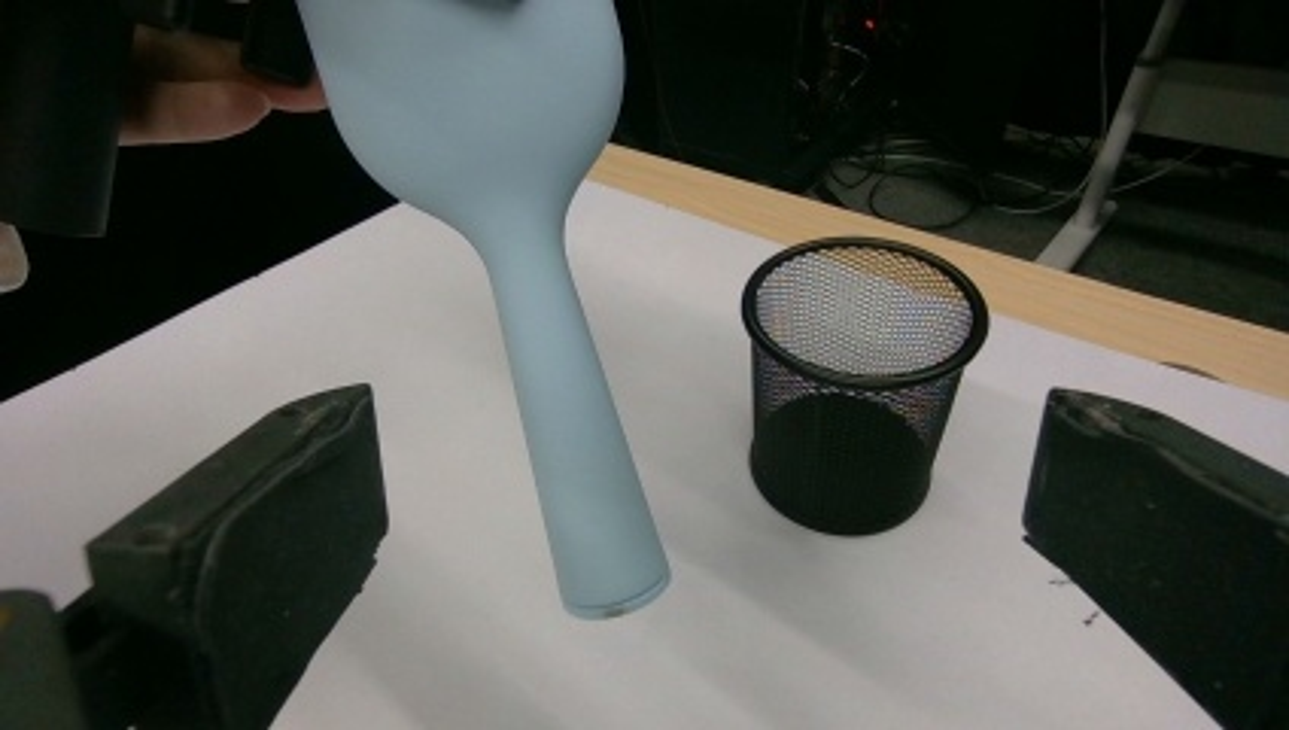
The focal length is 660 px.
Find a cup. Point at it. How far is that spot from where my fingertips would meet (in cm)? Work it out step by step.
Where the fingertips would meet: at (695, 402), depth ~ 11.2 cm
Cup: at (864, 314), depth ~ 29.8 cm
Forward = object depth - fingertip depth = 29.8 - 11.2 = 18.6 cm
Right of the fingertips ~ 9.1 cm
Down from the fingertips ~ -2.9 cm
Distance = sqrt(forward**2 + right**2 + down**2) = sqrt(18.6**2 + 9.1**2 + (-2.9)**2) = 20.9 cm
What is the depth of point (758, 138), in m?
1.698
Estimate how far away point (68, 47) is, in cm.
15.7
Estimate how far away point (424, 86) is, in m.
0.145
